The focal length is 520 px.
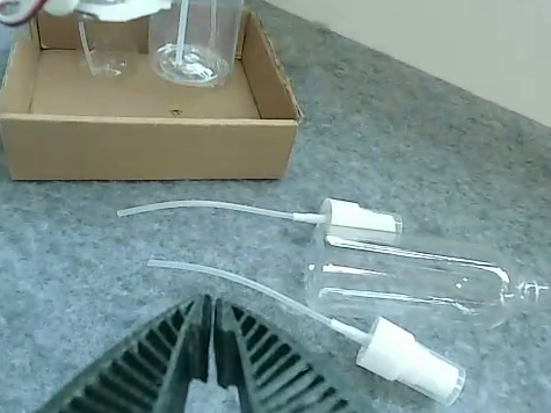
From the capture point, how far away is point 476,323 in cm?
26.1

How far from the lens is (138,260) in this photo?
248 millimetres

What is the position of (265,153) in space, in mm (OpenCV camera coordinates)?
(-6, -29, 290)

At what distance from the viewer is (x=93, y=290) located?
231 mm

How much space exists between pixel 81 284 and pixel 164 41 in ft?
0.600

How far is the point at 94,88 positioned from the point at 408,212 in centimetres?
21.6

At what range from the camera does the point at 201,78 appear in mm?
357

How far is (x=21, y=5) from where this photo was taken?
0.142m

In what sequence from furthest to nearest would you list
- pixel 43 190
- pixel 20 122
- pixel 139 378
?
1. pixel 43 190
2. pixel 20 122
3. pixel 139 378

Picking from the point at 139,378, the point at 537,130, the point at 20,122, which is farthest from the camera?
the point at 537,130

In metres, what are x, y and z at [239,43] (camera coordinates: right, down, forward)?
(-0.027, -0.123, 0.394)

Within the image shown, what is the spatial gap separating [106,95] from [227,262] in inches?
6.13

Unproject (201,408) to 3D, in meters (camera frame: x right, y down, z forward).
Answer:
(-0.029, 0.079, 0.202)

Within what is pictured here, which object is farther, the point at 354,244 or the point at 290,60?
the point at 290,60

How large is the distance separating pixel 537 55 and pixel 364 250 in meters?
0.234

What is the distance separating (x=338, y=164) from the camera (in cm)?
33.5

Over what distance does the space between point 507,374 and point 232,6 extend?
0.838 ft

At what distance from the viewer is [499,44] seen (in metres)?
0.414

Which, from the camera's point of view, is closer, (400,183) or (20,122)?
(20,122)

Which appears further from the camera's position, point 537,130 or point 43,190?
point 537,130

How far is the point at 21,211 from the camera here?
25.6 centimetres

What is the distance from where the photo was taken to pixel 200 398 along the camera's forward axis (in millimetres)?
205

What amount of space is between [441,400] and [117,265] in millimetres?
154
